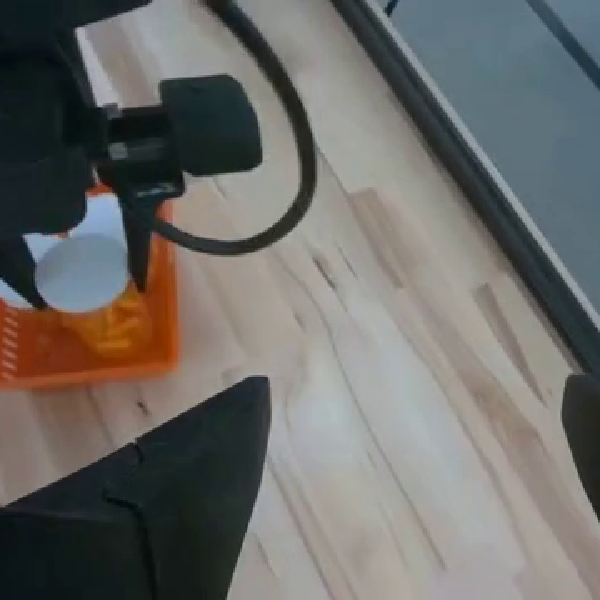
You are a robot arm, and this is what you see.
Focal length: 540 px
Prompt: How far is it, along the gripper's heading, from the fingertips to the basket near [7, 340] in millimetres? Digits only.
Response: 196

Prompt: From the jaws, how far left or right is the white cap near [84, 272] in millimetres?
Response: 154 left

Prompt: how far sideways is the basket near [7, 340] from the tool tip
I need it in millimetres.
Response: 226 left

